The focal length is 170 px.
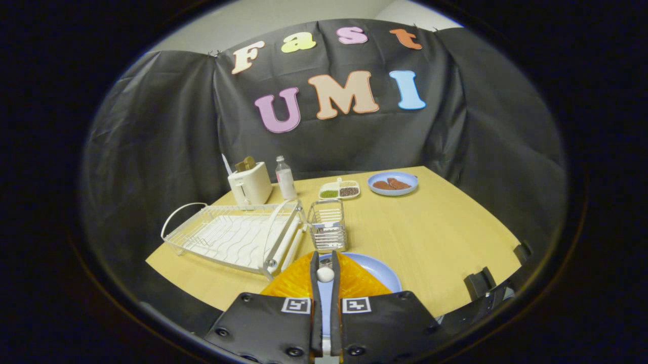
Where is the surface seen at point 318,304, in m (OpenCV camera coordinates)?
(-0.004, 0.069, 0.066)

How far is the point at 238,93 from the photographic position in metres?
0.836

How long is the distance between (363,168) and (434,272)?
0.783 m

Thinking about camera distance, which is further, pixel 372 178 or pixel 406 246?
pixel 372 178

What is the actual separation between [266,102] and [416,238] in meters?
1.093

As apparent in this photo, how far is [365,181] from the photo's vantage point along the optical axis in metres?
0.726

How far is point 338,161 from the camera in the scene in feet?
3.147

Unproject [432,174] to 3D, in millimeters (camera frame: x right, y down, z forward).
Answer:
(510, -77, 677)

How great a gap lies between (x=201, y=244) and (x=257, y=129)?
32.87 inches

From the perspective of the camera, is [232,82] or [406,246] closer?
[406,246]

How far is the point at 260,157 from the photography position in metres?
1.008

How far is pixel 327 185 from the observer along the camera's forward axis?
28.86 inches

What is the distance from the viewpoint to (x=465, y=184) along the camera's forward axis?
0.798 m

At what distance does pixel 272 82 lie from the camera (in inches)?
31.39

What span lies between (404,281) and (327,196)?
45.1cm

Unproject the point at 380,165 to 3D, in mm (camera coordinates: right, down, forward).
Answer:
(317, -157, 919)

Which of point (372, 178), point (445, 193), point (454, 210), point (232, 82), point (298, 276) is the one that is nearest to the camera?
point (298, 276)

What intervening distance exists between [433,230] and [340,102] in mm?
850

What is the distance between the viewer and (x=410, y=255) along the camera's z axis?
12.10 inches

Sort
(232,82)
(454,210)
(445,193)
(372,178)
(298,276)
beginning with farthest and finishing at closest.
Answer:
(232,82) → (372,178) → (445,193) → (454,210) → (298,276)

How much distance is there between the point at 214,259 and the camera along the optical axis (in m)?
0.310

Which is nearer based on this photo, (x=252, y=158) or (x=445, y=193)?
(x=445, y=193)

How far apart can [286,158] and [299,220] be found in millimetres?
627
